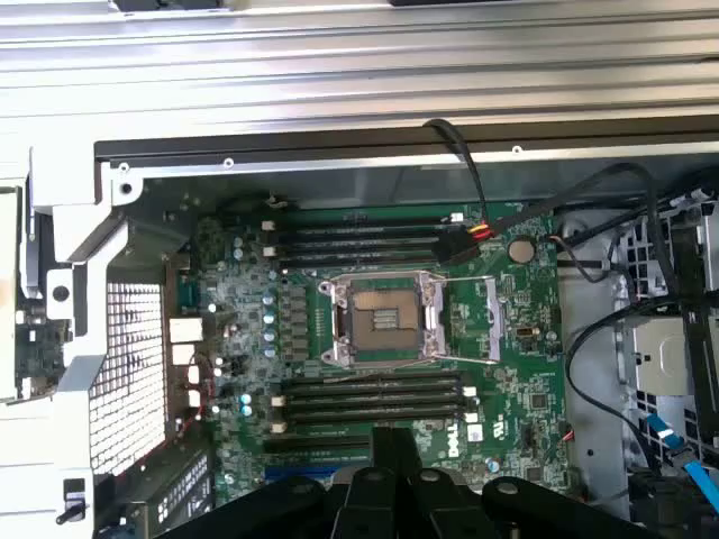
Seen from the camera, which is farther off, the spot at (369, 125) or the spot at (107, 201)?
spot at (369, 125)

Seen from the camera, which is farther off, the spot at (309, 518) or the socket at (382, 320)?
socket at (382, 320)

Seen from the camera, which is farther off, the spot at (534, 171) or the spot at (471, 458)?
spot at (471, 458)

Seen from the camera, which is farther off, the spot at (160, 294) or the spot at (392, 28)?
spot at (392, 28)

Judging from the image, how far is the motherboard at (528, 372) from the socket at (382, 320)? In cm, please.
13

please estimate depth for the motherboard at (528, 372)
In cm, please.
36

